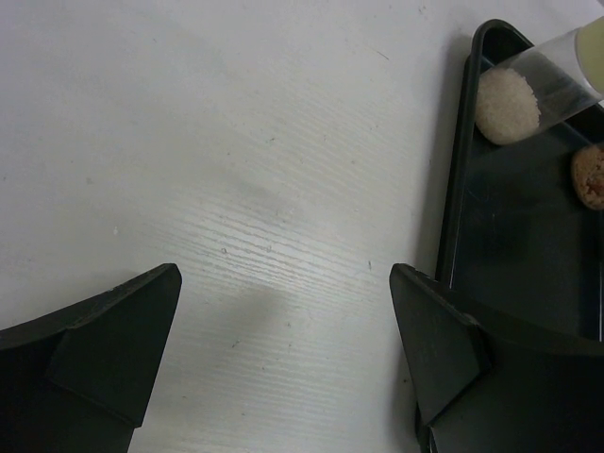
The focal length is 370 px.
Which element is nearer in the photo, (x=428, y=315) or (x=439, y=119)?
(x=428, y=315)

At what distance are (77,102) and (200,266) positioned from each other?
0.09 m

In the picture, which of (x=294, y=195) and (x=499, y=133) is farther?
(x=499, y=133)

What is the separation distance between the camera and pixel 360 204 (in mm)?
227

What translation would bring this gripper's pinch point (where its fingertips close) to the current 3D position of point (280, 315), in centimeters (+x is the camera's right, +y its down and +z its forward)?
(-0.3, 2.7, 4.3)

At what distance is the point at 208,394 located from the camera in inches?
6.69

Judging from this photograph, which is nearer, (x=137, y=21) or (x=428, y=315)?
(x=428, y=315)

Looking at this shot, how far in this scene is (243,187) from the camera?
0.19 metres

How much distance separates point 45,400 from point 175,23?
0.19m

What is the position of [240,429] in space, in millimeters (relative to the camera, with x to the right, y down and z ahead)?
(-26, 94, 174)

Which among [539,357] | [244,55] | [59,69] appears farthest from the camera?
[244,55]

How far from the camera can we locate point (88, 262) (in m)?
0.16

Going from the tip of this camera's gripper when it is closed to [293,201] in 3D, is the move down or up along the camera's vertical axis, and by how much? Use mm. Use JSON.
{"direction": "up", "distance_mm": 34}

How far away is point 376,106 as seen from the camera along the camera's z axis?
0.807ft

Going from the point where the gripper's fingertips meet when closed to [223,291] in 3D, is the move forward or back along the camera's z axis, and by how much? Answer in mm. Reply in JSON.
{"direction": "forward", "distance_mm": 31}

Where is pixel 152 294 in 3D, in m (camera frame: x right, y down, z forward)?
(-0.048, 0.021, 0.123)

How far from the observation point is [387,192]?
9.39 inches

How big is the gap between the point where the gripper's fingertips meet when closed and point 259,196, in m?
0.06

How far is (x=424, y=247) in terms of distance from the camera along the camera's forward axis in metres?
0.25

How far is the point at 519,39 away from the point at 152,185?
31.2 cm

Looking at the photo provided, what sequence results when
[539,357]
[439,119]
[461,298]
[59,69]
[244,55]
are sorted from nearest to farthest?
[539,357] → [461,298] → [59,69] → [244,55] → [439,119]

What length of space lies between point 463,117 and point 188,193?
201 mm

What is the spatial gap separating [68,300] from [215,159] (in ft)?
0.30

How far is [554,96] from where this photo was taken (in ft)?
0.81

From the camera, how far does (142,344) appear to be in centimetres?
11.4

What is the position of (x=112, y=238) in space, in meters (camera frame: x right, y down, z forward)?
(-0.080, 0.003, 0.162)

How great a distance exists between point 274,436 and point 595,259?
13.77 inches
